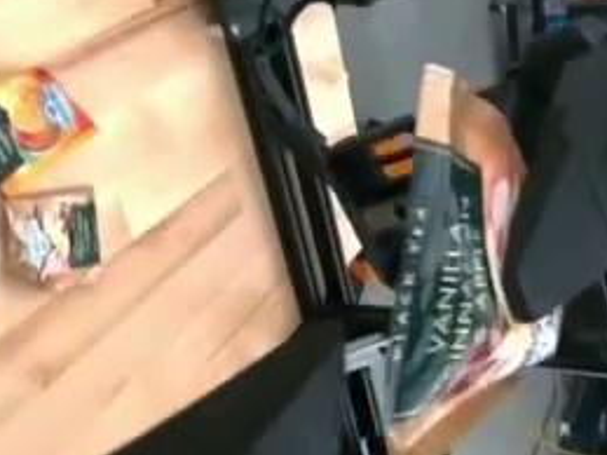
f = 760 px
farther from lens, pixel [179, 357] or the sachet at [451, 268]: Pixel [179, 357].
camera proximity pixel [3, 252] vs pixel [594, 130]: Pixel [594, 130].
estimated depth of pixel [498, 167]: 6 in.
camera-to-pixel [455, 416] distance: 5 in.
